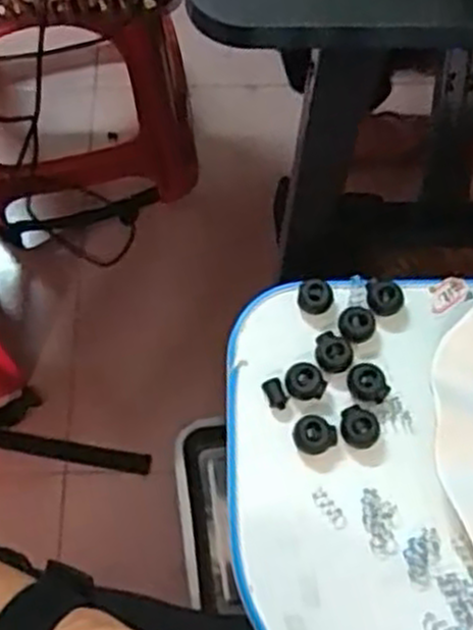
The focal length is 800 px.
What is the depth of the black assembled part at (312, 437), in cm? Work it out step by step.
Edges: (292, 435), (337, 435)
Physical span ~ 2.1 cm
Span in the image = 337 - 292 = 45 px
Depth = focal length * physical span / span in the image = 800 * 2.1 / 45 = 37.3 cm
